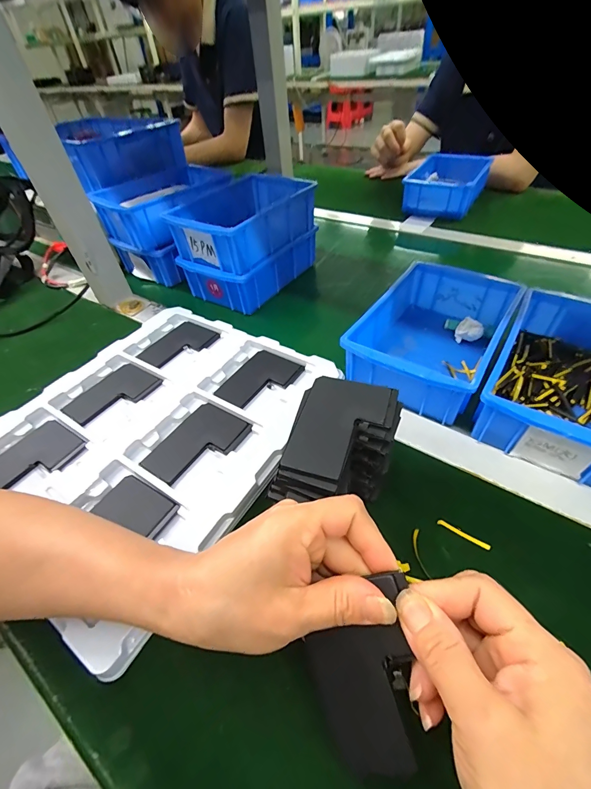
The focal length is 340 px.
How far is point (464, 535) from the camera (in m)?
0.266
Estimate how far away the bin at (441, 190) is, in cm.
73.3
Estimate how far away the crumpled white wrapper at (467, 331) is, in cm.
41.0
